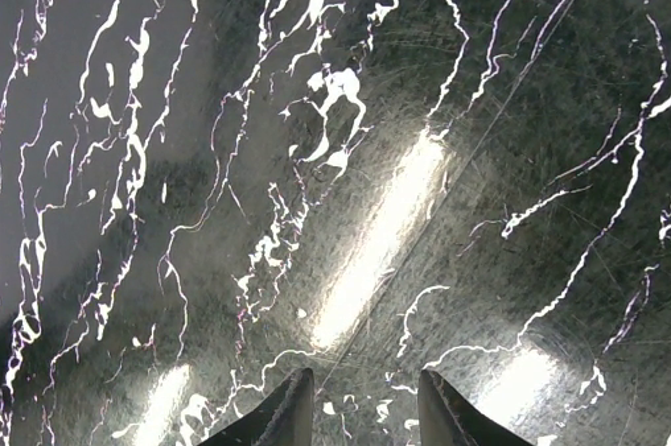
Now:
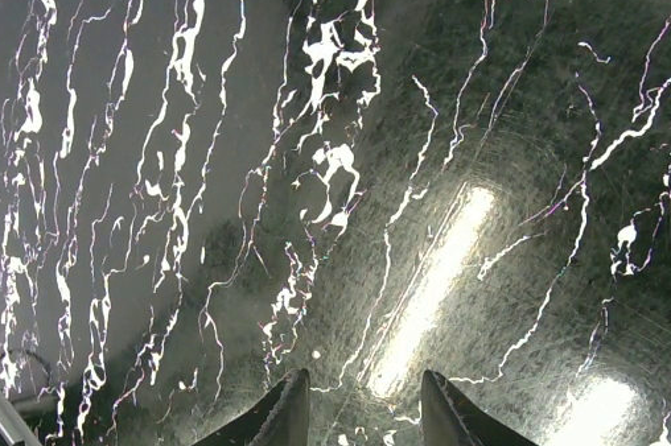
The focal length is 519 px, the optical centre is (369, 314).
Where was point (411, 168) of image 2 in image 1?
[431, 102]
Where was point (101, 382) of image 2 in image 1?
[35, 334]
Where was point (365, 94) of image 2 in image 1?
[378, 7]
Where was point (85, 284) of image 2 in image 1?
[12, 220]
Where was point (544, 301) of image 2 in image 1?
[578, 265]
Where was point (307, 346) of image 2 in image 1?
[290, 303]
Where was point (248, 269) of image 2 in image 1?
[222, 213]
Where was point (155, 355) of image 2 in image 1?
[103, 307]
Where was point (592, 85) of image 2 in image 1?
[663, 15]
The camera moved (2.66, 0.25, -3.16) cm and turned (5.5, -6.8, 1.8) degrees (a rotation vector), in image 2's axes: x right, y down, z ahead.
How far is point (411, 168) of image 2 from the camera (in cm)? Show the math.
Match in image 1: (431, 102)
Lens distortion: small
With the camera's turn undone = (431, 102) rotated by (-5.5, 6.8, -1.8) degrees = (486, 152)
Parallax in x = 486 - 411 = 75 px
Pixels from centre = 486 - 369 = 117 px
Depth = (focal length * move right - pixels from centre * move ahead) / parallax = (519 * 2.66 - 117 * (-3.16)) / 75 = (1380.54 - (-369.72)) / 75 = 1750.26 / 75 = 23.3 cm
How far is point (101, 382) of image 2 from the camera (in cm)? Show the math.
Match in image 1: (35, 334)
Lens distortion: small
With the camera's turn undone = (35, 334) rotated by (-5.5, 6.8, -1.8) degrees = (115, 390)
Parallax in x = 115 - 101 = 14 px
Pixels from centre = 115 - 369 = -254 px
Depth = (focal length * move right - pixels from centre * move ahead) / parallax = (519 * 2.66 - (-254) * (-3.16)) / 14 = (1380.54 - 802.64) / 14 = 577.9 / 14 = 41.3 cm
